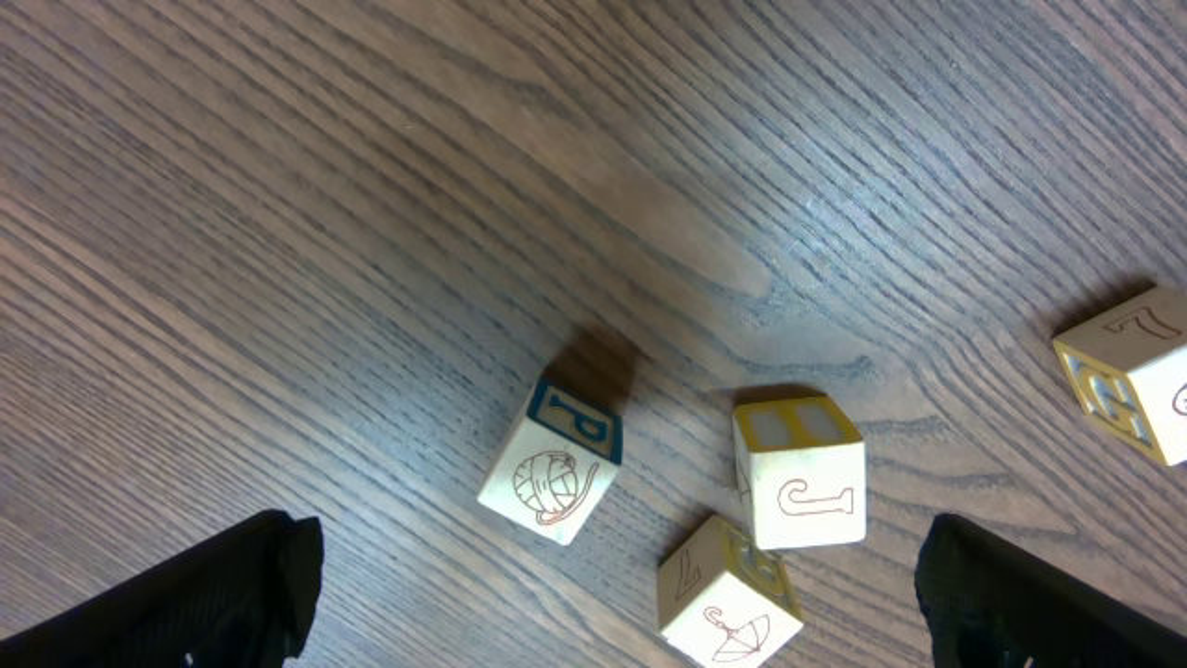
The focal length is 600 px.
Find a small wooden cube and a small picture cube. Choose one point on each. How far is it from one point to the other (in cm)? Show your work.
Small wooden cube: at (731, 618), depth ~ 17.4 cm
Small picture cube: at (559, 462), depth ~ 16.1 cm
Gap in the image plane ~ 6.9 cm
Depth gap = 17.4 - 16.1 = 1.3 cm
Straight-line distance = sqrt(gap in the image plane**2 + depth gap**2) = sqrt(6.9**2 + 1.3**2) = 7.0 cm
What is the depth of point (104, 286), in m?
0.186
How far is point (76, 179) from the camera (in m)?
0.177
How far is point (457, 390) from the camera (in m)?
0.190
